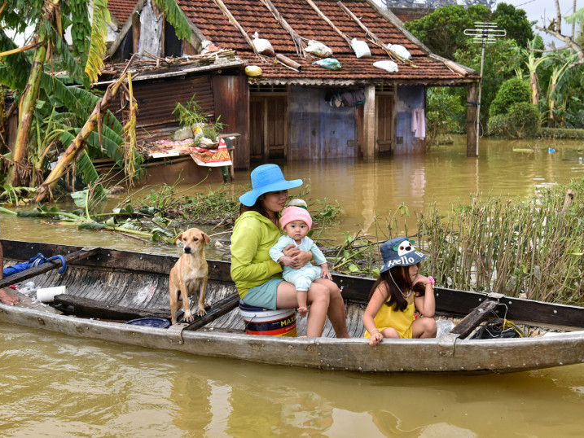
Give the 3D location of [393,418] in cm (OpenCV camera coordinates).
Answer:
(54, 106, 363)

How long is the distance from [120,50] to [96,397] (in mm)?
15778

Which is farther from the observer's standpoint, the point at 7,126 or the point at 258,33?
the point at 258,33

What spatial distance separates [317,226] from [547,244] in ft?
12.7

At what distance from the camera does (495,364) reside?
3523mm

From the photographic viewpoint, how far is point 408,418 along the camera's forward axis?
362cm

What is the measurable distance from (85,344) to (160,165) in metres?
8.58

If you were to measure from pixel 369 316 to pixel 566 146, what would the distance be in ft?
66.7

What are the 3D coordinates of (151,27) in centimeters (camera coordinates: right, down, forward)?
(-345, -472, 1661)

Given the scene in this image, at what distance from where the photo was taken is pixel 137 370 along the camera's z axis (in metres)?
4.33

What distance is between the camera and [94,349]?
4.69 metres

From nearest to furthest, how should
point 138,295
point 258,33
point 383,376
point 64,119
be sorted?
1. point 383,376
2. point 138,295
3. point 64,119
4. point 258,33

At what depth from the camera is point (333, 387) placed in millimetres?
3966

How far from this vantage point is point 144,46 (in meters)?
17.0

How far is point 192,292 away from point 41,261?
76.6 inches

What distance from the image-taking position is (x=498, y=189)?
12558 mm

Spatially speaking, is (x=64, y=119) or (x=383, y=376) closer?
(x=383, y=376)

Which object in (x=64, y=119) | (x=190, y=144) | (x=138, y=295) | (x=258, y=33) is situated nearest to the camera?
(x=138, y=295)

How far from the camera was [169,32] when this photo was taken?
53.7ft

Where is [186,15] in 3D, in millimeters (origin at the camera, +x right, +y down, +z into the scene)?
(-2370, -4582, 15227)

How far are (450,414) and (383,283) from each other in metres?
0.79

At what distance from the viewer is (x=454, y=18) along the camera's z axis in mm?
25895

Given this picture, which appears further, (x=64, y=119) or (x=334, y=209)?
(x=64, y=119)
